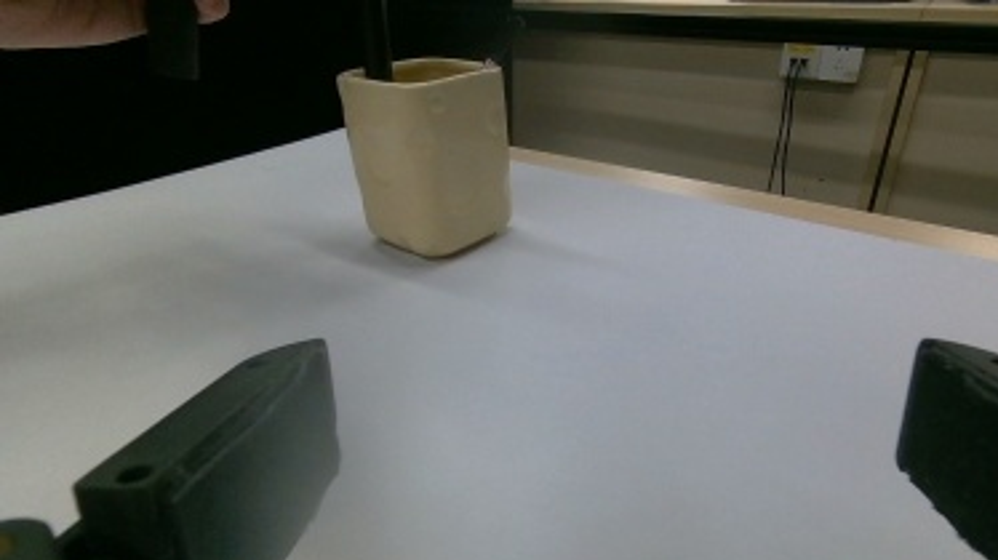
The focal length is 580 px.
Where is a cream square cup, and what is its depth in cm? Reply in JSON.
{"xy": [425, 121], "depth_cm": 32.4}
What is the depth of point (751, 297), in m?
0.325
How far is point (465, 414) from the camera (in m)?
0.248
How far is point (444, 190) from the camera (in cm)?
35.0
